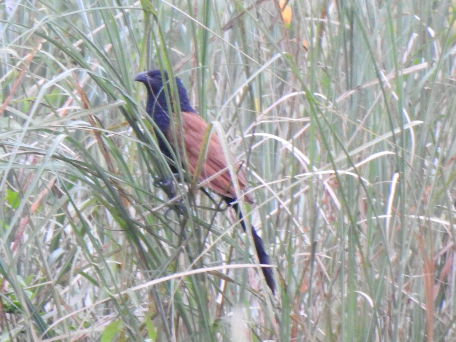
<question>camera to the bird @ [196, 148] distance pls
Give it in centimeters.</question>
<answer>Approximately 126.8 cm.</answer>
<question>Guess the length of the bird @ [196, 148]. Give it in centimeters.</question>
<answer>Roughly 38.0 cm.</answer>
